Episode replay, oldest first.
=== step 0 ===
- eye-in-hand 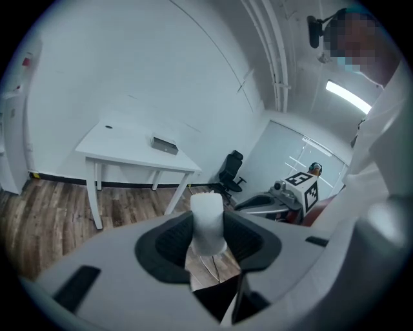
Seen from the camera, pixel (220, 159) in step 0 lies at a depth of 2.3 m.
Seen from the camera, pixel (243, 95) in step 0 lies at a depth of 1.5 m.
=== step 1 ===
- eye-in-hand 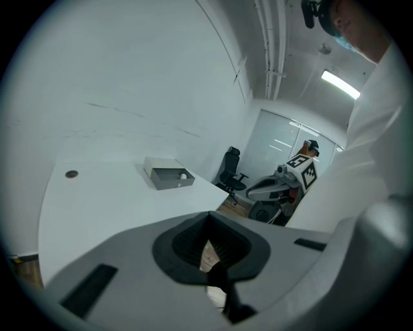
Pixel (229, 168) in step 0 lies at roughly 2.5 m from the camera.
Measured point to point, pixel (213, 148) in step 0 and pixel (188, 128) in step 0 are 0.7 m apart.
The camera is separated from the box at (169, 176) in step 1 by 0.6 m.
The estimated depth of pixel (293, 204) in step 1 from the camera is 0.2 m.
